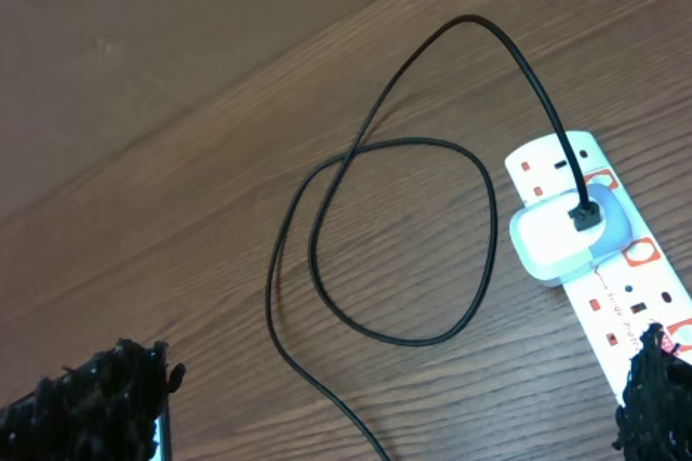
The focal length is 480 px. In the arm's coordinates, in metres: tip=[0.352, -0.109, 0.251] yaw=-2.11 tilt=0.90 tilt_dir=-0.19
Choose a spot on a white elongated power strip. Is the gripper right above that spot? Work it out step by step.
White elongated power strip: at (626, 297)
Going straight down, the gripper lands at: (552, 388)
Gap right in the image ≈ 0.053 m
Gap up in the image ≈ 0.052 m
Image right, in the arm's axes = (cos(yaw), sin(yaw)) = (cos(-2.11), sin(-2.11)) = (-0.513, -0.858)
Image up, in the arm's axes = (-sin(yaw), cos(yaw)) = (0.858, -0.513)
Move = gap right × image right + gap up × image up = 0.053 × (-0.513, -0.858) + 0.052 × (0.858, -0.513) = (0.017, -0.072) m
Target = tip + move = (0.352, -0.109) + (0.017, -0.072) = (0.369, -0.181) m
Length of the move = √(0.017² + (-0.072)²) = 0.074 m
Lined up (within 0.02 m)? 0.074 ≥ 0.02, so no
